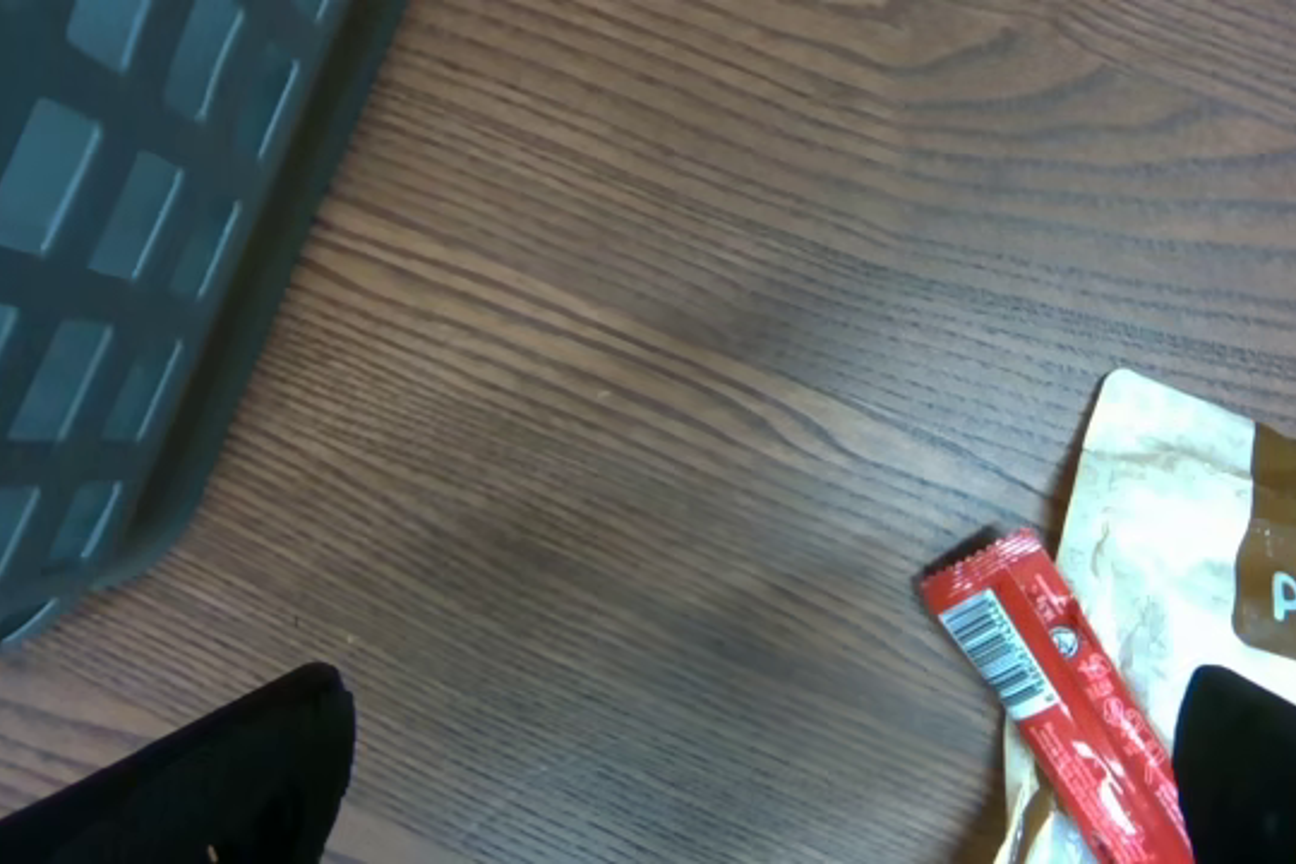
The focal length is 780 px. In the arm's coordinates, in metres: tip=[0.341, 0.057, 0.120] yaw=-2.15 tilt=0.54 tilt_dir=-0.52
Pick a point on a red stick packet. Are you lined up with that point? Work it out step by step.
Red stick packet: at (999, 598)
Spot straight below the gripper: (763, 589)
Offset right in the image ≈ 0.063 m
Offset up in the image ≈ 0.001 m
Image right, in the arm's axes = (cos(yaw), sin(yaw)) = (cos(-2.15), sin(-2.15)) = (-0.547, -0.837)
Image up, in the arm's axes = (-sin(yaw), cos(yaw)) = (0.837, -0.547)
Move = offset right · image right + offset up · image up = 0.063 · (-0.547, -0.837) + 0.001 · (0.837, -0.547) = (-0.034, -0.053) m
New position = tip + move = (0.341, 0.057) + (-0.034, -0.053) = (0.307, 0.004) m
Distance to move = √((-0.034)² + (-0.053)²) = 0.063 m
Lined up (within 0.02 m)? 0.063 ≥ 0.02, so no
